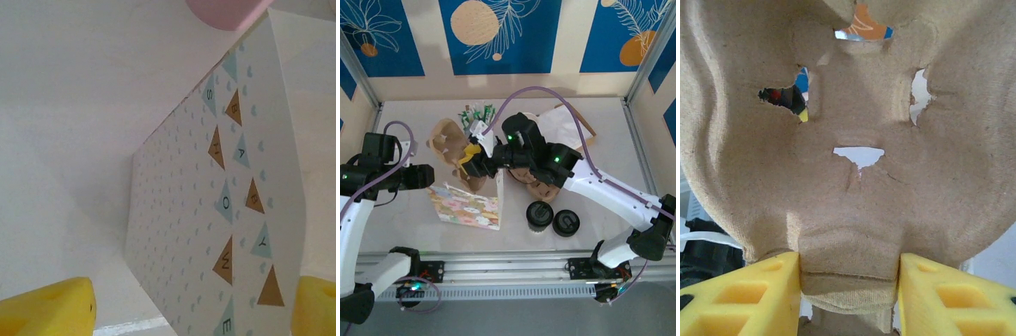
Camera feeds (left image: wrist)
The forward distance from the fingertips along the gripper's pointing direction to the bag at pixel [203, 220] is 5 cm.
